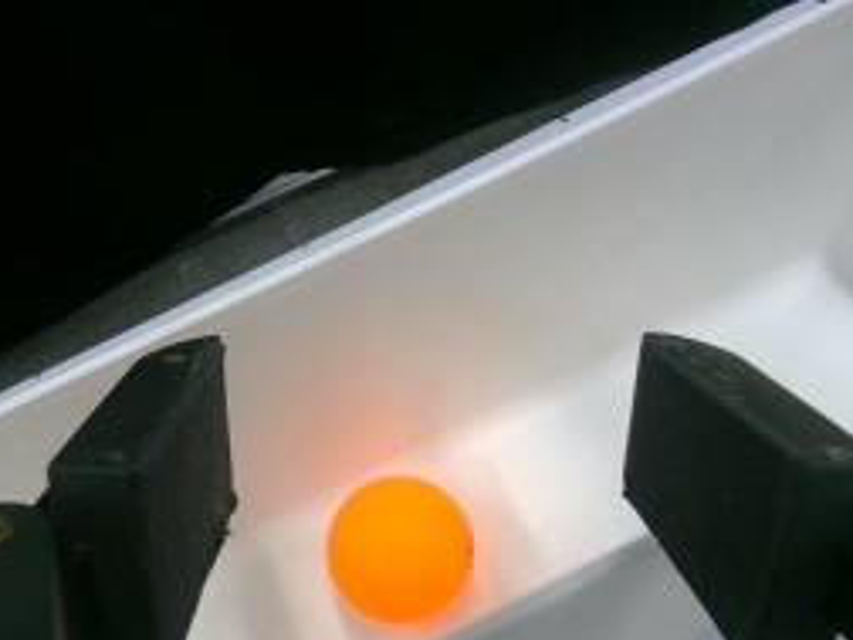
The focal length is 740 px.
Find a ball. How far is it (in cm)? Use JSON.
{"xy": [397, 546], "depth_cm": 20.4}
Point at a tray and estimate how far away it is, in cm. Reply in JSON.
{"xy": [610, 255], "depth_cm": 20.5}
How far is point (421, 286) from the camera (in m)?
0.189
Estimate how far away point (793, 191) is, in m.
0.213
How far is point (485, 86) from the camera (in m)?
1.103
